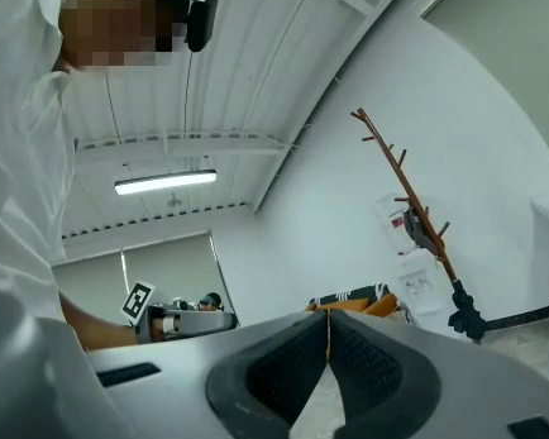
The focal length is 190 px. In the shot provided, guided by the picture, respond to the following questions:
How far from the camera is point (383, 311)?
1.46 metres

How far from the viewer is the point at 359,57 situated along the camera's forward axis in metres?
1.42

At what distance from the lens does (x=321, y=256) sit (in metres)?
2.51

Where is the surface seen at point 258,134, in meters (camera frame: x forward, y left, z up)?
(2.536, 0.250, 1.152)

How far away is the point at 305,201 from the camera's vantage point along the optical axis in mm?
2660

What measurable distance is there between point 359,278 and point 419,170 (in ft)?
4.38

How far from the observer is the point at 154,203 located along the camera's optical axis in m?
3.25

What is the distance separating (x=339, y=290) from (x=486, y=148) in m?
2.17

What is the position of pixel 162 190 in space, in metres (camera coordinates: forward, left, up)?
(3.006, 1.813, 0.448)

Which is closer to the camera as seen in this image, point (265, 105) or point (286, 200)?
point (265, 105)

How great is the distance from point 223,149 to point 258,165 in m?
0.89

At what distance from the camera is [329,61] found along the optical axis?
1.57m

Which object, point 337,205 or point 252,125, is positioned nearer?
point 337,205

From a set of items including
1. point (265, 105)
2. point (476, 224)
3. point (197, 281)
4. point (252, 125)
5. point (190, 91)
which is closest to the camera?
point (476, 224)

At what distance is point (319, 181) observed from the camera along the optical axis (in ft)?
7.60

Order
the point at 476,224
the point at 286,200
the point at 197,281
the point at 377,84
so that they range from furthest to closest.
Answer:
the point at 197,281 → the point at 286,200 → the point at 377,84 → the point at 476,224

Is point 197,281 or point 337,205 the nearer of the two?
point 337,205

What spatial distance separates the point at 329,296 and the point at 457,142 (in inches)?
92.84

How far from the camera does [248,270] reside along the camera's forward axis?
150.97 inches

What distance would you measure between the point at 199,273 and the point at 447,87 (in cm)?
440.5

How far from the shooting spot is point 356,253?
1.93 m

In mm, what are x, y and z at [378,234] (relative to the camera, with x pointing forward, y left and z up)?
(1612, -975, -151)

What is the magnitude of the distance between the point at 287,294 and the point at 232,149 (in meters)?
2.84
